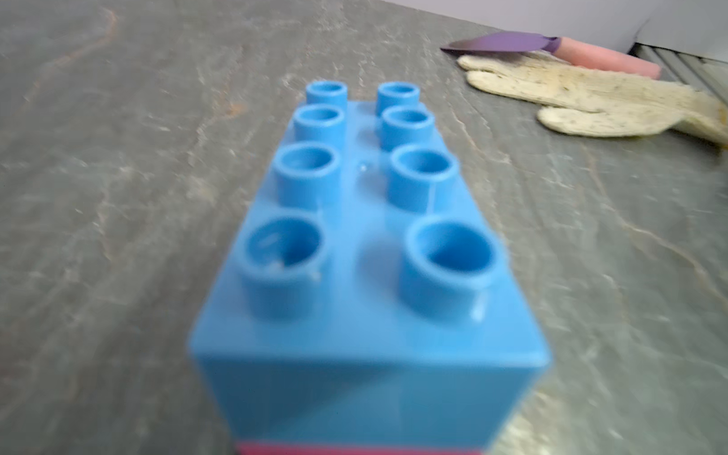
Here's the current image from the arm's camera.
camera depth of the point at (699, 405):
13.7 cm.
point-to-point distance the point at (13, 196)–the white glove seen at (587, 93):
42.2 cm.
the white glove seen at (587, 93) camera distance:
28.4 cm.
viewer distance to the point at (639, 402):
13.3 cm.
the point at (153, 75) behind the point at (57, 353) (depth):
11.4 cm.
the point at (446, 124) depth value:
23.4 cm.
